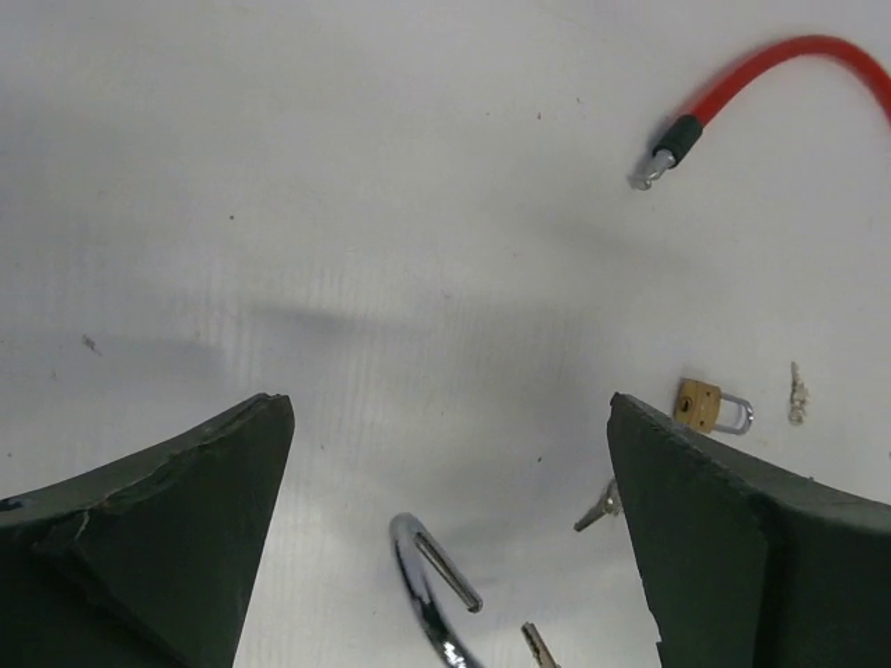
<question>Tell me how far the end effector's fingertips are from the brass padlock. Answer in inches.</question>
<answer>~9.1 in.</answer>
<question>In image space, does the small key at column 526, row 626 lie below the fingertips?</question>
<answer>Yes.</answer>
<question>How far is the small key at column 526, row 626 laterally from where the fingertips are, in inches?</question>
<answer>Right by 1.7 in.</answer>
